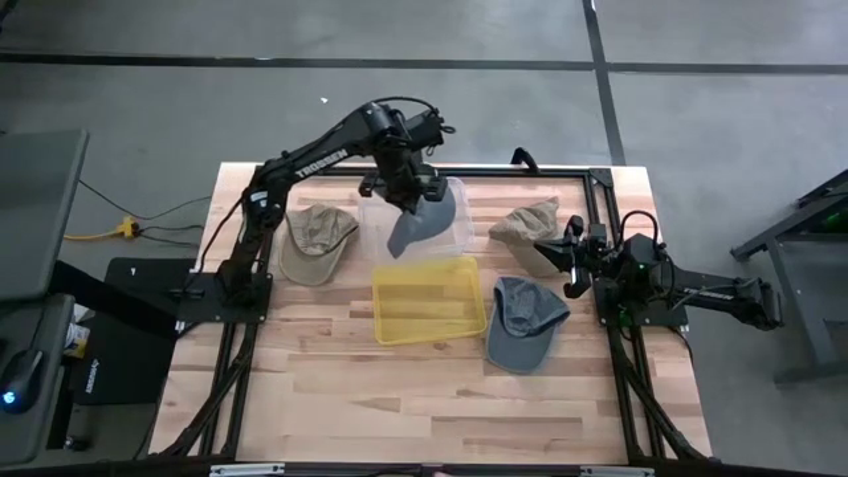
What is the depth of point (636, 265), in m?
0.794
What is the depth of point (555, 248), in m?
0.860
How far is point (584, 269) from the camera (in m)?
0.808
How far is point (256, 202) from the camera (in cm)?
73.8
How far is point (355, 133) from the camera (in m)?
0.689
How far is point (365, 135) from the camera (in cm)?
68.3
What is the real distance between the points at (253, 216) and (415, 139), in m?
0.313
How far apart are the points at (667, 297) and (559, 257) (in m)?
0.261
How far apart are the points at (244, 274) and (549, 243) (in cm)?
64.4
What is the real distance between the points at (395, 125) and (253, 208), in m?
0.287
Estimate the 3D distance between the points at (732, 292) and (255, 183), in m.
0.930
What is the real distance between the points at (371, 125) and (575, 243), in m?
0.479
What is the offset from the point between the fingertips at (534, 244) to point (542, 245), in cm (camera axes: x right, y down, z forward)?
1.4, 0.3, -0.9
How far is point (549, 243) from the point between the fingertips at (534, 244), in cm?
2.9
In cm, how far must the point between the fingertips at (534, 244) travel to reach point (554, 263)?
5.6
